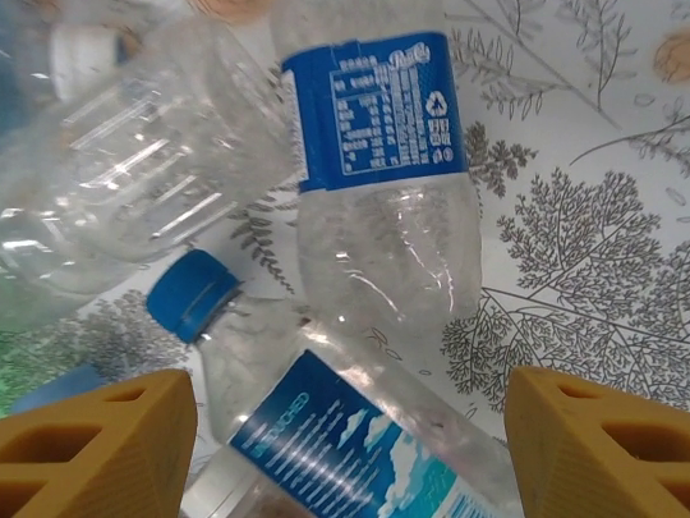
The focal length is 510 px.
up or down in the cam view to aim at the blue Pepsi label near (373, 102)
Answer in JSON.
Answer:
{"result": "up"}
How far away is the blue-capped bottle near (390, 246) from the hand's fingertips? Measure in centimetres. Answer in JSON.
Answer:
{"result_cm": 5.8}
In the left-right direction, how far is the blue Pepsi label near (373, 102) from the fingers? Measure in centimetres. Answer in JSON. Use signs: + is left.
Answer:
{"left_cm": -0.7}
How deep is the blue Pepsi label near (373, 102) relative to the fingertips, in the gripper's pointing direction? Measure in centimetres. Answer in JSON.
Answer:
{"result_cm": 7.2}
